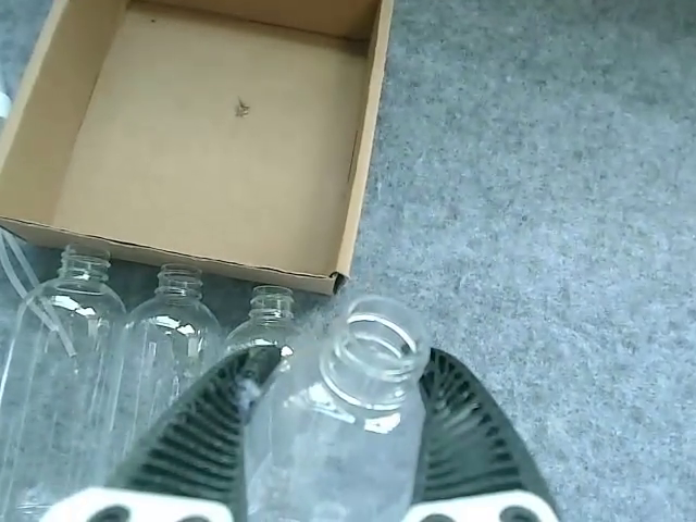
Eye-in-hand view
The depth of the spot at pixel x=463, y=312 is 245 millimeters.
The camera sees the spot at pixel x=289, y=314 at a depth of 233 millimeters.
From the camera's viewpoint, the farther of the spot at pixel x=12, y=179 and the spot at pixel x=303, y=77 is the spot at pixel x=303, y=77.
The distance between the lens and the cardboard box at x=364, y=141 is 220 millimeters.
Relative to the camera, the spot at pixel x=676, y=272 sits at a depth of 262 millimeters.
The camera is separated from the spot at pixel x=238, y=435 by 95 millimeters.
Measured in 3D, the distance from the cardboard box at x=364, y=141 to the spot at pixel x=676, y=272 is 182 millimeters.
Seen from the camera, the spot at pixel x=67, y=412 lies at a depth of 216 millimeters.
